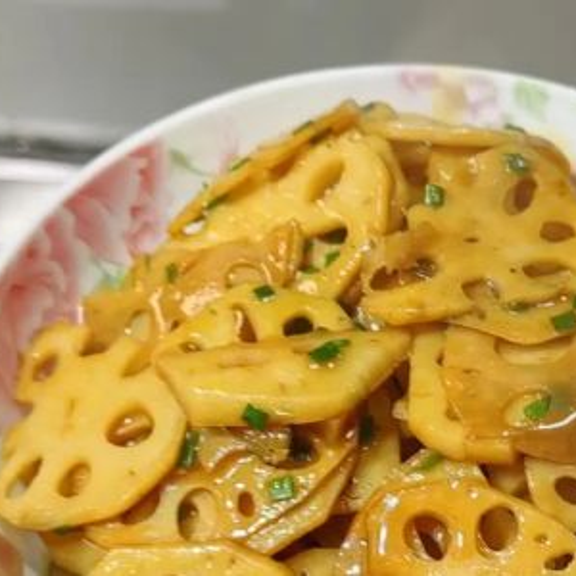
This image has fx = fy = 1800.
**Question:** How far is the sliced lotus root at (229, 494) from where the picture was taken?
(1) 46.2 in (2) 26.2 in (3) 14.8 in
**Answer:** 3

